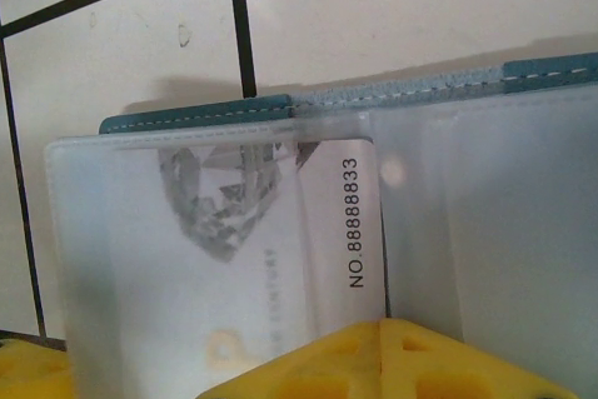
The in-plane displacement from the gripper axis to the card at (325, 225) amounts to 0.4 in to the left and 0.9 in up.
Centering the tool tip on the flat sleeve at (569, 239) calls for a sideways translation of 1.2 in to the right.
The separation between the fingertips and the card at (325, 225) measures 1.0 in.
